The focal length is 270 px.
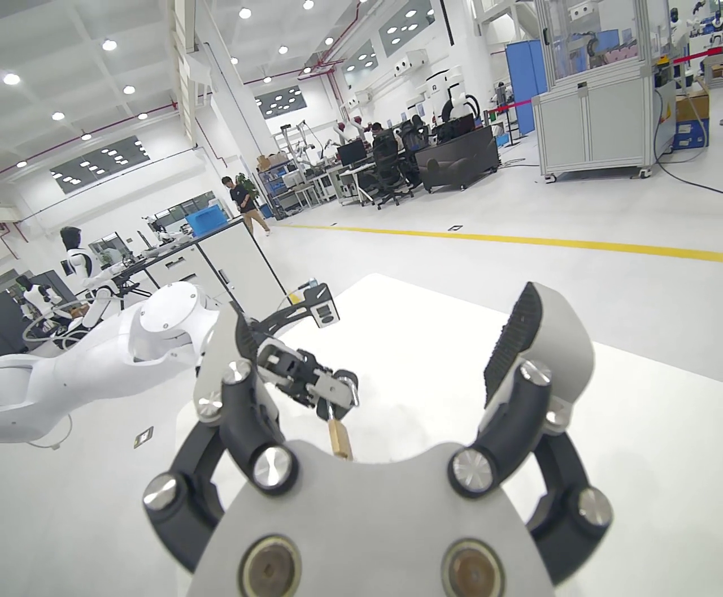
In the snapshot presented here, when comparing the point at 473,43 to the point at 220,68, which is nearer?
the point at 220,68

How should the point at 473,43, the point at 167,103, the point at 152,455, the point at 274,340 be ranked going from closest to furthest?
the point at 274,340 → the point at 152,455 → the point at 473,43 → the point at 167,103

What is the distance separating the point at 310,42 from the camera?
5.865 m

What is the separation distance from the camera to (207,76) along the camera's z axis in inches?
169.76

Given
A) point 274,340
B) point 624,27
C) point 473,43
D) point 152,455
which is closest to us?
point 274,340

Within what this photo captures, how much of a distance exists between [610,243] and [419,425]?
201.8 cm

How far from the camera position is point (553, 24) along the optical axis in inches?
86.61

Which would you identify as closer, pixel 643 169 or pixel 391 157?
pixel 643 169

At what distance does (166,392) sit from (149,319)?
257.1cm

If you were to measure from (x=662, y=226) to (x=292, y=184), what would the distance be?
6.473m

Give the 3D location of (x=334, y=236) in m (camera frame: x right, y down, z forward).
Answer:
(-0.518, -0.799, 4.397)

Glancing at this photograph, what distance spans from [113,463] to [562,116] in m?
4.756

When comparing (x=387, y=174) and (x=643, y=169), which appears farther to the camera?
(x=387, y=174)

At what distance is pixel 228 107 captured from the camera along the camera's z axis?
487.6 centimetres

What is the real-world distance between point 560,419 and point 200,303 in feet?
1.208

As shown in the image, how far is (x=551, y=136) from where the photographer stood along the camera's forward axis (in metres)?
2.705

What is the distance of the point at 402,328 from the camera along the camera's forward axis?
1.779ft

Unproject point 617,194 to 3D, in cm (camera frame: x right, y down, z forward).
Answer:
(208.0, -75.1, 213.4)

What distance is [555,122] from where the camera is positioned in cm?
259.4

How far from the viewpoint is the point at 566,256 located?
5.638ft

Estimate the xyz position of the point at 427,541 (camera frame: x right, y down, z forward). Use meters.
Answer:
(0.011, 0.047, 0.047)

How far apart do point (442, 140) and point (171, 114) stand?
6.157m

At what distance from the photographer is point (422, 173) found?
430.8cm
